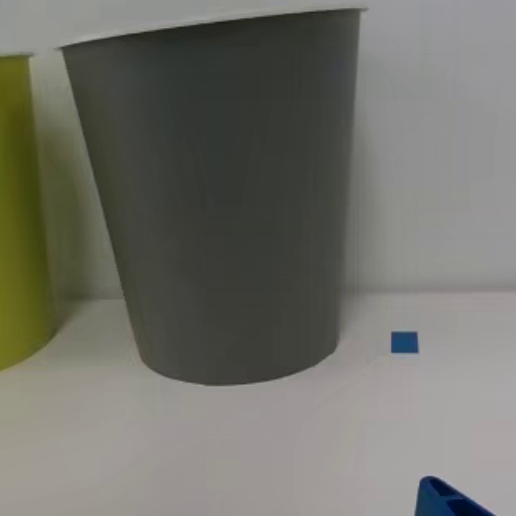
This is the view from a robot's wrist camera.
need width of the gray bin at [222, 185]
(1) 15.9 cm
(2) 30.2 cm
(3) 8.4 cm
(1) 15.9 cm
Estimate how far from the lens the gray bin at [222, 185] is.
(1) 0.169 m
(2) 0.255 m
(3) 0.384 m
(3) 0.384 m
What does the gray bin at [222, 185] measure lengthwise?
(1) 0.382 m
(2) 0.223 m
(2) 0.223 m
